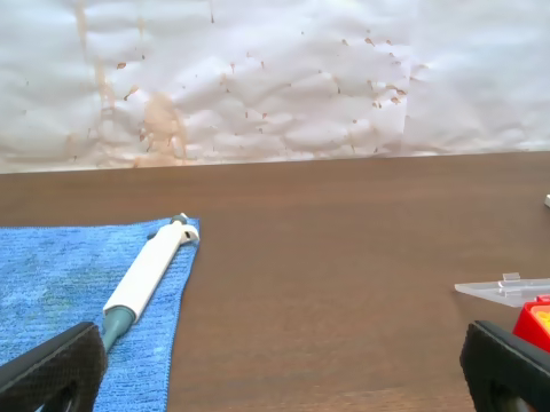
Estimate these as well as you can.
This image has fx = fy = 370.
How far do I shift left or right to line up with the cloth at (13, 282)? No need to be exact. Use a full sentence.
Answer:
The side offset from the fingertips to the cloth at (13, 282) works out to 27 centimeters left.
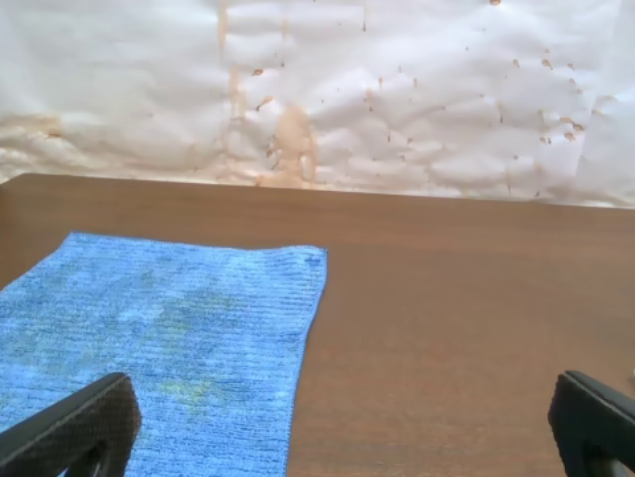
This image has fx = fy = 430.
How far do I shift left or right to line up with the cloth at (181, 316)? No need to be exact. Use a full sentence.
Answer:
The side offset from the fingertips to the cloth at (181, 316) works out to 15 centimeters left.
